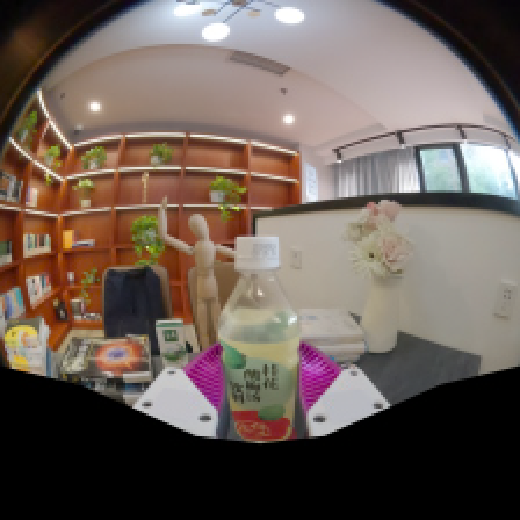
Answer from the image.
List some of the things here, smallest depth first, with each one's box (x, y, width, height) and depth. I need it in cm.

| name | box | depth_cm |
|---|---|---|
| green and white carton | [156, 318, 32, 49] | 32.5 |
| wooden mannequin figure | [158, 197, 76, 154] | 33.3 |
| stack of white books | [299, 309, 68, 53] | 40.6 |
| white vase | [360, 276, 42, 77] | 41.3 |
| office chair | [102, 265, 72, 90] | 80.2 |
| office chair | [188, 262, 51, 82] | 102.3 |
| green potted plant | [149, 144, 25, 23] | 181.8 |
| white vase | [151, 156, 11, 11] | 182.9 |
| green potted plant | [130, 216, 35, 49] | 185.0 |
| white vase | [209, 190, 16, 12] | 217.7 |
| green potted plant | [209, 176, 37, 45] | 221.9 |

